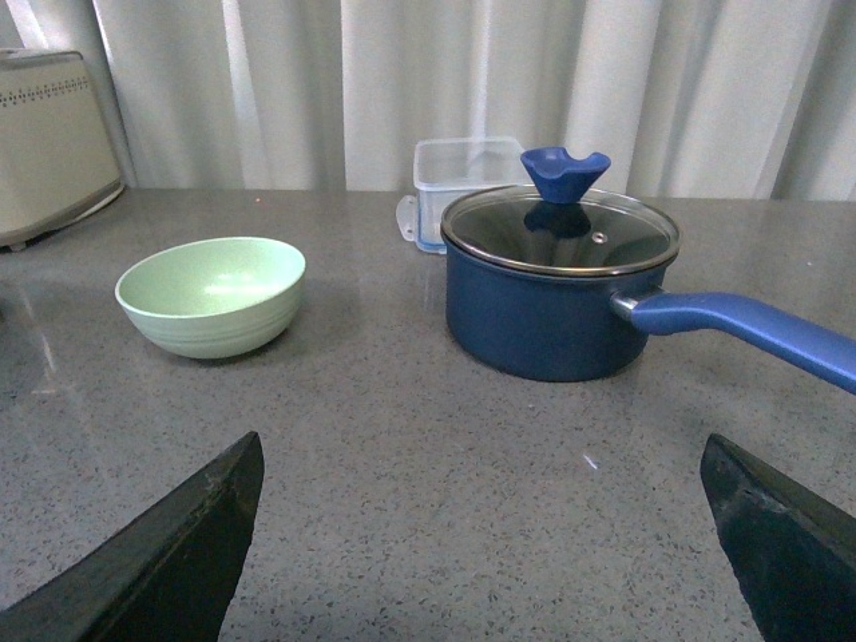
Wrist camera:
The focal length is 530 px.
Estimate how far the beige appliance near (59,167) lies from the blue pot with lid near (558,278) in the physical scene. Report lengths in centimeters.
62.3 cm
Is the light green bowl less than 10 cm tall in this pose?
yes
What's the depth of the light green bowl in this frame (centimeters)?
45.2 cm
